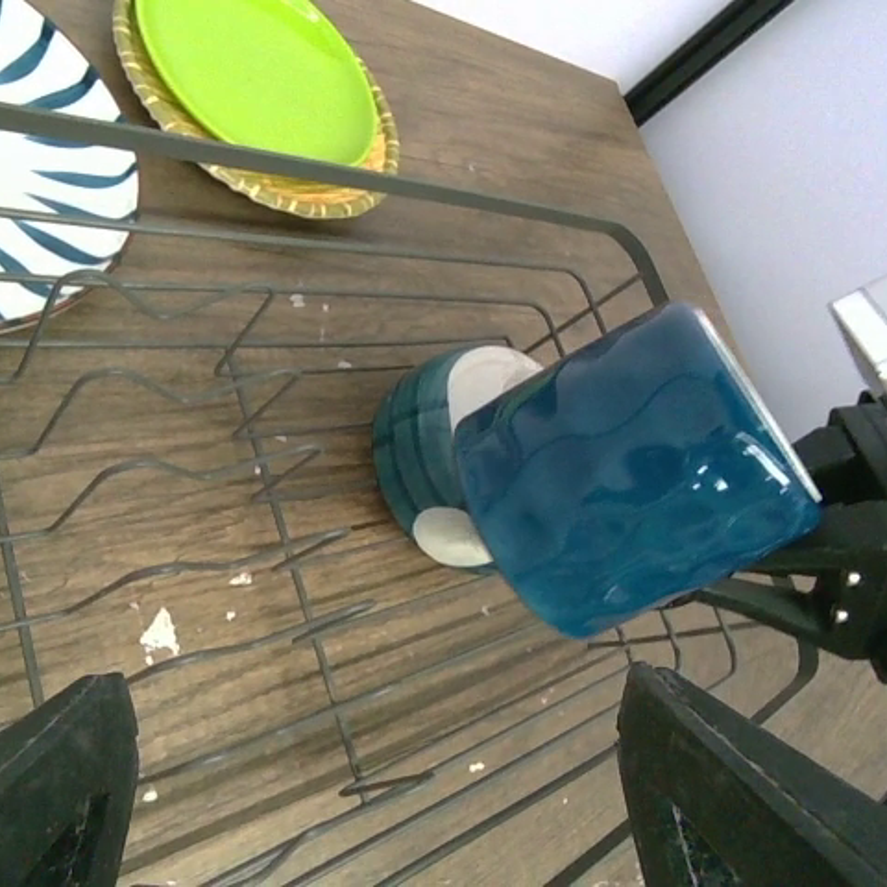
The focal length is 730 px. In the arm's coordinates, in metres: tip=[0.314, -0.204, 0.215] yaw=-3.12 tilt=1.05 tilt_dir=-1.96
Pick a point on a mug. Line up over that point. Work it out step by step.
Mug: pixel (631, 475)
Going straight down, the gripper lands at: (40, 784)
Gap right in the image ≈ 0.105 m
Gap up in the image ≈ 0.074 m
Image right, in the arm's axes = (cos(yaw), sin(yaw)) = (cos(-3.12), sin(-3.12)) = (-1.000, -0.022)
Image up, in the arm's axes = (-sin(yaw), cos(yaw)) = (0.022, -1.000)
Move = gap right × image right + gap up × image up = 0.105 × (-1.000, -0.022) + 0.074 × (0.022, -1.000) = (-0.103, -0.076) m
New position = tip + move = (0.314, -0.204) + (-0.103, -0.076) = (0.211, -0.280) m
Distance to move = √((-0.103)² + (-0.076)²) = 0.128 m
Lined up to begin with (within 0.02 m)? 0.128 ≥ 0.02, so no
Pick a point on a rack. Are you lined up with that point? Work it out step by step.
Rack: pixel (47, 485)
Going straight down, the gripper lands at: (40, 784)
Gap right in the image ≈ -0.019 m
Gap up in the image ≈ 0.106 m
Image right, in the arm's axes = (cos(yaw), sin(yaw)) = (cos(-3.12), sin(-3.12)) = (-1.000, -0.022)
Image up, in the arm's axes = (-sin(yaw), cos(yaw)) = (0.022, -1.000)
Move = gap right × image right + gap up × image up = -0.019 × (-1.000, -0.022) + 0.106 × (0.022, -1.000) = (0.021, -0.106) m
New position = tip + move = (0.314, -0.204) + (0.021, -0.106) = (0.335, -0.310) m
Distance to move = √(0.021² + (-0.106)²) = 0.108 m
Lined up (within 0.02 m)? 0.108 ≥ 0.02, so no
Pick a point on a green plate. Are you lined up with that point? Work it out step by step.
Green plate: pixel (265, 72)
Going straight down, the gripper lands at: (40, 784)
Gap right in the image ≈ 0.042 m
Gap up in the image ≈ 0.378 m
Image right, in the arm's axes = (cos(yaw), sin(yaw)) = (cos(-3.12), sin(-3.12)) = (-1.000, -0.022)
Image up, in the arm's axes = (-sin(yaw), cos(yaw)) = (0.022, -1.000)
Move = gap right × image right + gap up × image up = 0.042 × (-1.000, -0.022) + 0.378 × (0.022, -1.000) = (-0.034, -0.379) m
New position = tip + move = (0.314, -0.204) + (-0.034, -0.379) = (0.280, -0.583) m
Distance to move = √((-0.034)² + (-0.379)²) = 0.381 m
Lined up (within 0.02 m)? 0.381 ≥ 0.02, so no
